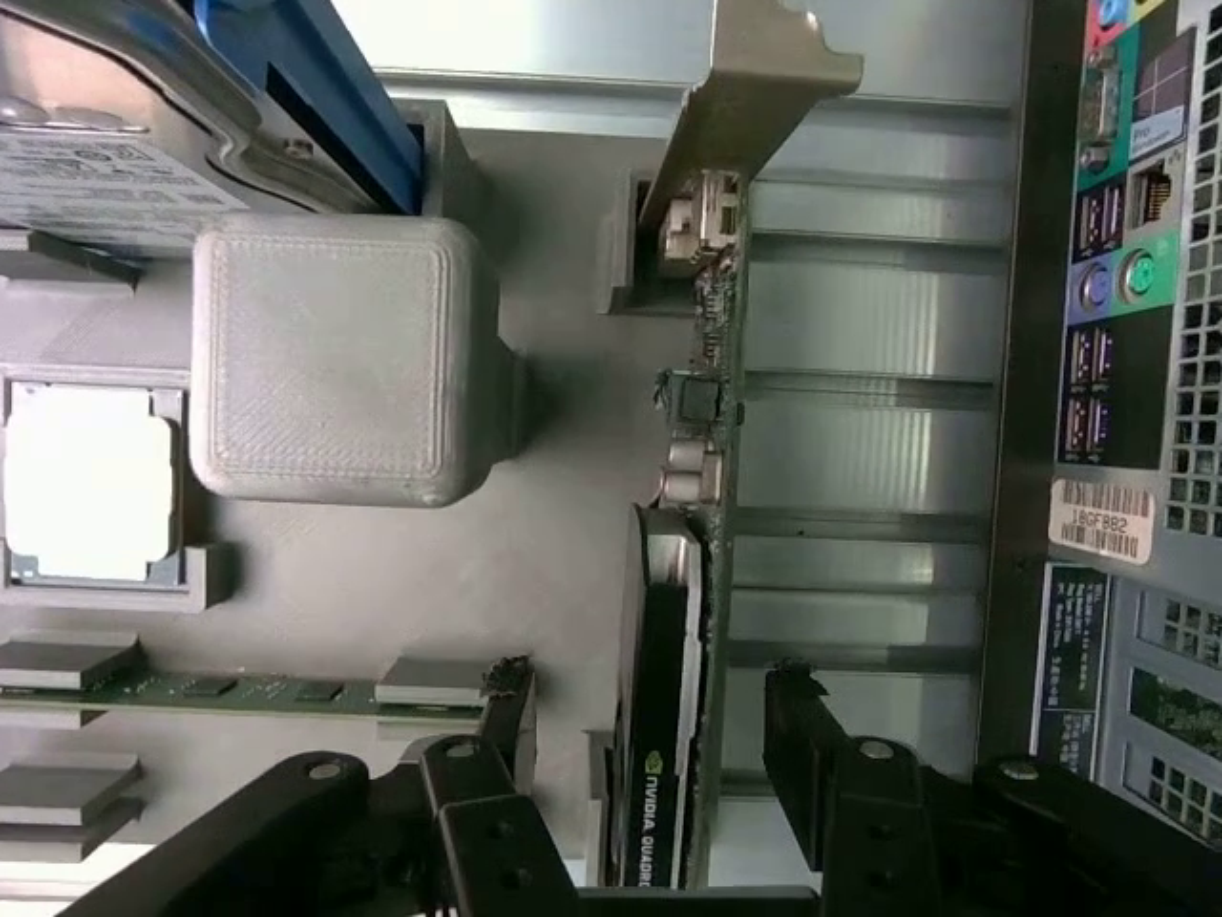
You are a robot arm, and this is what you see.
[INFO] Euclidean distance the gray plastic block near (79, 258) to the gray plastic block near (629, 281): 0.138 m
